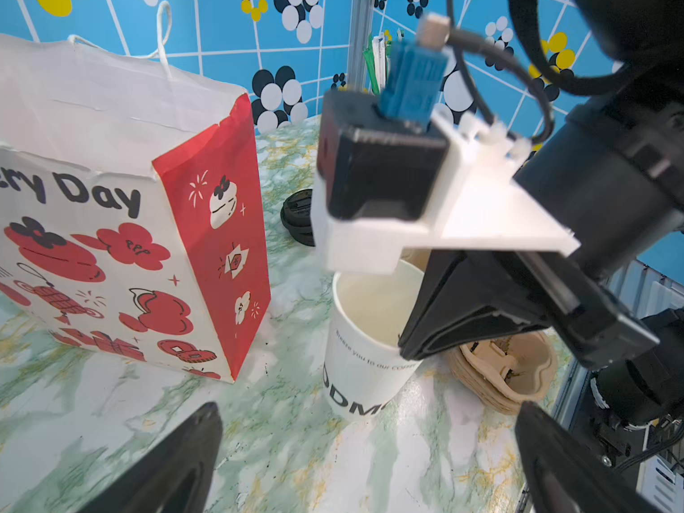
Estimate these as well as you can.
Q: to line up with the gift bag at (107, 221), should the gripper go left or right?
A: left
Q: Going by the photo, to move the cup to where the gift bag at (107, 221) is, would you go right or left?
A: left
